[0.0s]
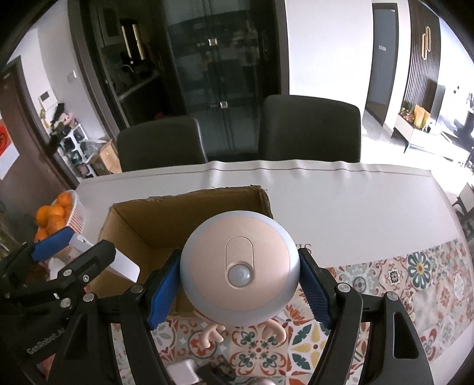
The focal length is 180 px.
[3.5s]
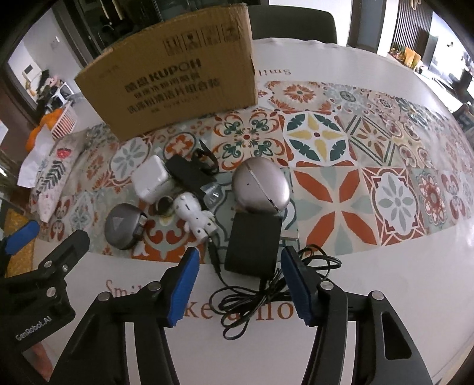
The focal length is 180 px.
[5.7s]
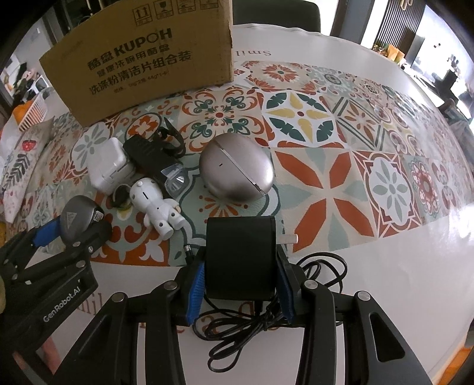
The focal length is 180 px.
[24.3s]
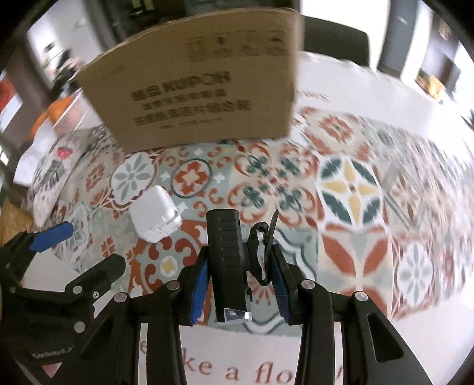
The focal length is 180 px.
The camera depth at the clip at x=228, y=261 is 109 mm.
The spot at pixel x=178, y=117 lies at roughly 176 mm from the camera.
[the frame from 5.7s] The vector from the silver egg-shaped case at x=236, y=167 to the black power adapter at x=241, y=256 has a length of 60 mm.
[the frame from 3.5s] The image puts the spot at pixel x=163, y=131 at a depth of 250 mm.
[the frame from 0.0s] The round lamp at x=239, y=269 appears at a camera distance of 83 mm.
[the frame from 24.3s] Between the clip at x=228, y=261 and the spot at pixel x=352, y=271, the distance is 121 mm.
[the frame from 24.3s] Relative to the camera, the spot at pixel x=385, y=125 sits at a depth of 216 mm.
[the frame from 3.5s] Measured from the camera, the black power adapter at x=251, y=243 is 143 mm away.
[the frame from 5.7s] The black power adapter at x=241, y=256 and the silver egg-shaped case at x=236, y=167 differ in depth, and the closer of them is the black power adapter.
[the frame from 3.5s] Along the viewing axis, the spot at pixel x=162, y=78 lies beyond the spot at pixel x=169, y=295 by 100 mm.
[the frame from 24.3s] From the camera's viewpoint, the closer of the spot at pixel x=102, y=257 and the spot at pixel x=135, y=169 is the spot at pixel x=102, y=257.
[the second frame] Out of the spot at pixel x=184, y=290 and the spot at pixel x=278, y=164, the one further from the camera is the spot at pixel x=278, y=164.
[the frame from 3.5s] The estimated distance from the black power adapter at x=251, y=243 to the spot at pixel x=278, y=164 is 100 mm.
